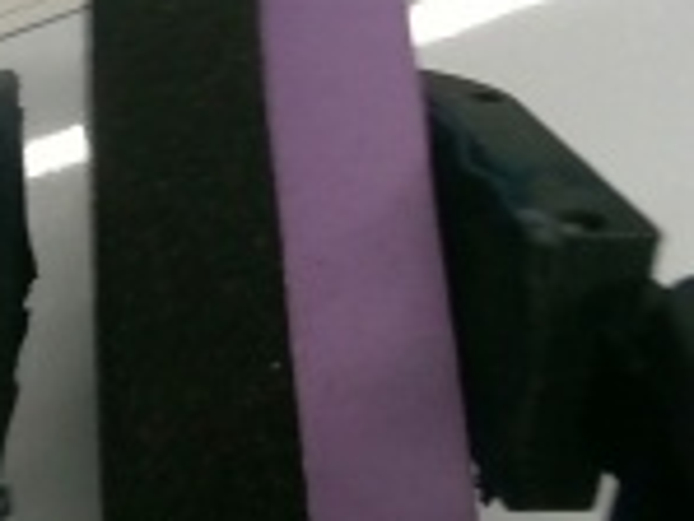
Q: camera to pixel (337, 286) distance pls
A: Around 3.7 inches.
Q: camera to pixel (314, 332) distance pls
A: Around 3.6 inches.
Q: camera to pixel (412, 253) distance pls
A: Around 3.8 inches.
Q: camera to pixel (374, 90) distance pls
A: Around 3.9 inches.
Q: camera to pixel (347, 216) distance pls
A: Around 3.8 inches.
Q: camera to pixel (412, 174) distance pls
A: Around 3.9 inches.
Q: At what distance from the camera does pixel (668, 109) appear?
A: The camera is 5.9 inches from pixel (668, 109).
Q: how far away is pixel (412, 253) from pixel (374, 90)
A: They're about 0.7 inches apart.
